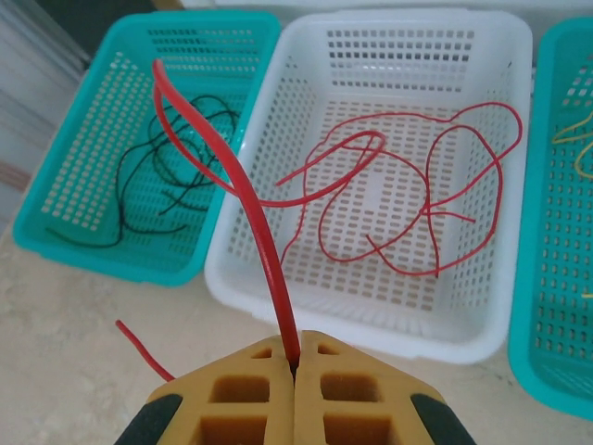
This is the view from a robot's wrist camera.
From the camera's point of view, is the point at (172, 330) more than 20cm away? yep
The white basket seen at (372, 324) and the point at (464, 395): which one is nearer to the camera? That would be the white basket seen at (372, 324).
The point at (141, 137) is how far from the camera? Maybe 56.3cm.
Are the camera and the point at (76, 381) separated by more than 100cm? nope
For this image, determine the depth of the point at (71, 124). 47.3cm from the camera.
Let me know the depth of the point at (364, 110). It's roughly 48.3cm from the lens.
